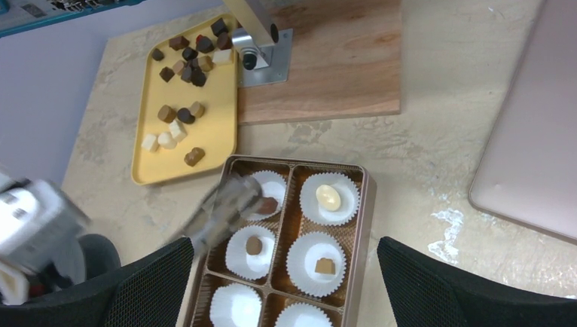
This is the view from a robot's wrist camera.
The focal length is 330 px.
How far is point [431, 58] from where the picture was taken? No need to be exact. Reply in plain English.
Approximately 437 millimetres.
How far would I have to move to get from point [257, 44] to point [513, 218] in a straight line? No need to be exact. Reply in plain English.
~397 millimetres
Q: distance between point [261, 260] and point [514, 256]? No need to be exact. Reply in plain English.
It comes to 295 millimetres.
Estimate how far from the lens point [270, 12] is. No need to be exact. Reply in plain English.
Around 578 millimetres.
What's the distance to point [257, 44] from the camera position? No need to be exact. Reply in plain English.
That's 487 millimetres.
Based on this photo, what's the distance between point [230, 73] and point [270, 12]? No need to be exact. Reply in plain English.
roughly 134 millimetres
